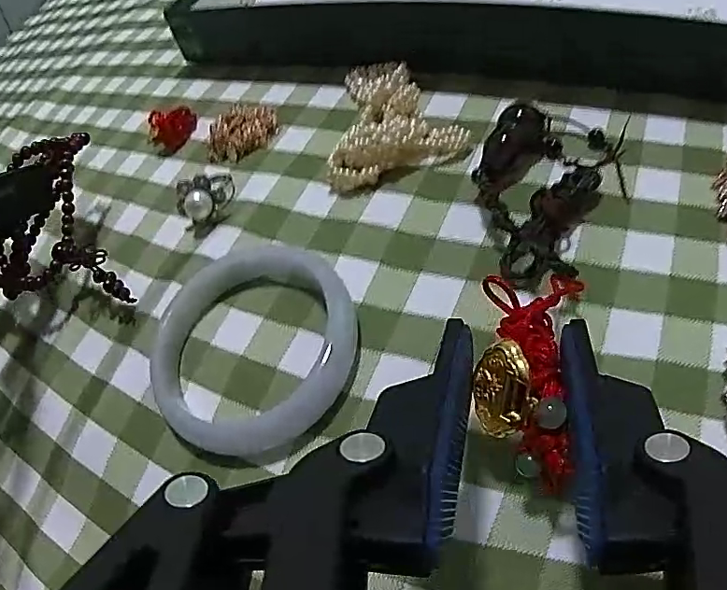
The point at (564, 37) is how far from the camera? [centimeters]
18.8 centimeters.
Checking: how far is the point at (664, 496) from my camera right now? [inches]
2.6 inches.
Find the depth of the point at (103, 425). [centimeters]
17.6 centimeters.
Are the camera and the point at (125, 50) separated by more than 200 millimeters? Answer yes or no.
Yes.
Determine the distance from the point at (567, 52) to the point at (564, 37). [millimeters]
7 millimeters.
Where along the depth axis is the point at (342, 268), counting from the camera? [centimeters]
18.5 centimeters.
